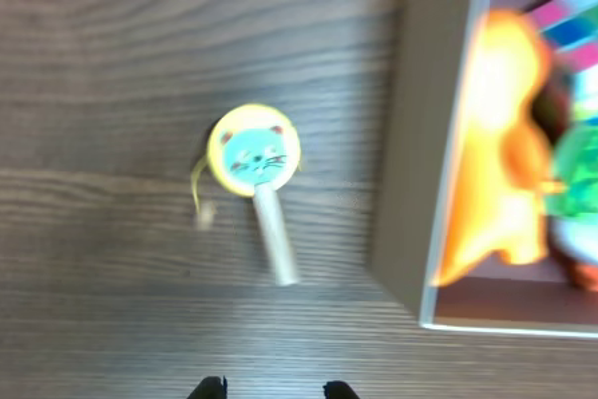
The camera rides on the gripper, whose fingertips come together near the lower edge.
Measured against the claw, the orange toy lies right.
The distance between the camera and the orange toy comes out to 22.5 cm.
